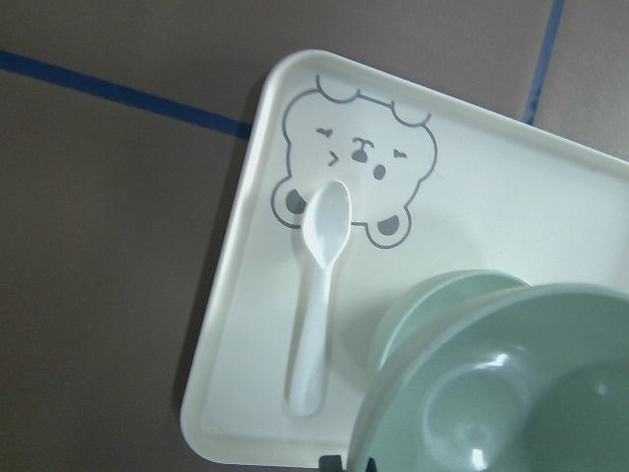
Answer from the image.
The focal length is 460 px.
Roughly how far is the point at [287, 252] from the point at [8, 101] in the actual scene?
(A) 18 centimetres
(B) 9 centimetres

A

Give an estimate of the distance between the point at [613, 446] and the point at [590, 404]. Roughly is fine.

2 centimetres

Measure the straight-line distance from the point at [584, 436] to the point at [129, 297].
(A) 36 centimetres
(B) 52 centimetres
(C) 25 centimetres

C

